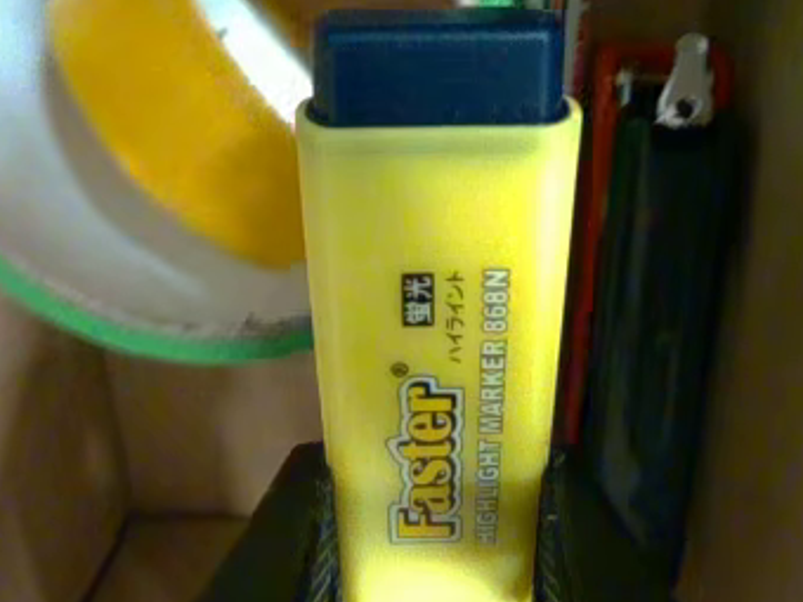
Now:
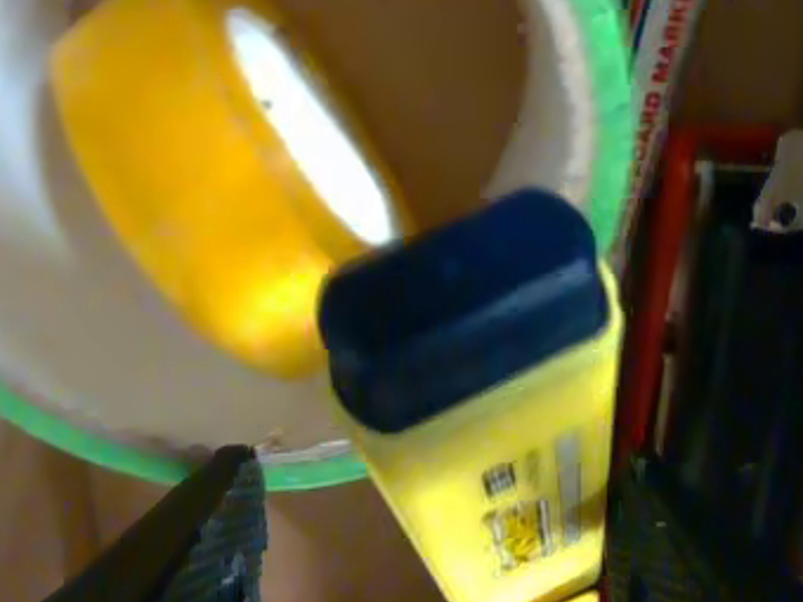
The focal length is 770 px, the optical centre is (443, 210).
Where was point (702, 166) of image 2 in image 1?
[623, 77]
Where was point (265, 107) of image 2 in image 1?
[221, 34]
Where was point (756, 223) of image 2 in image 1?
[661, 118]
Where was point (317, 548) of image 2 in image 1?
hidden
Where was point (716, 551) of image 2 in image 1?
on the gripper
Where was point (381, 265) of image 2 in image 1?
moved
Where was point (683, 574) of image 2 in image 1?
on the gripper
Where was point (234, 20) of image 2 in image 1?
out of view
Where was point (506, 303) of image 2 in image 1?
moved
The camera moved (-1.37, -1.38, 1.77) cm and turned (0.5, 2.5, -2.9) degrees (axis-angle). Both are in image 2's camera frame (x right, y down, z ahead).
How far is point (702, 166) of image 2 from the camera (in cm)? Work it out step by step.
In image 1: (623, 77)
Lens distortion: small
Corrected for the turn = (623, 77) rotated by (-0.5, -2.5, 2.9) degrees = (594, 93)
Shift in x = 594 - 702 = -108 px
Pixels from centre = 594 - 443 = 151 px
Depth = (focal length * move right - pixels from centre * move ahead) / shift = (770 * (-1.37) - 151 * 1.77) / (-108) = (-1054.9 - 267.27) / (-108) = -1322.17 / (-108) = 12.2 cm
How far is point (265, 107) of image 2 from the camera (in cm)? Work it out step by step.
In image 1: (221, 34)
Lens distortion: small
Corrected for the turn = (221, 34) rotated by (-0.5, -2.5, 2.9) degrees = (194, 27)
Shift in y = 27 - 107 = -80 px
Pixels from centre = 27 - 210 = -183 px
Depth = (focal length * move down - pixels from centre * move ahead) / shift = (770 * (-1.38) - (-183) * 1.77) / (-80) = (-1062.6 - (-323.91)) / (-80) = -738.69 / (-80) = 9.2 cm
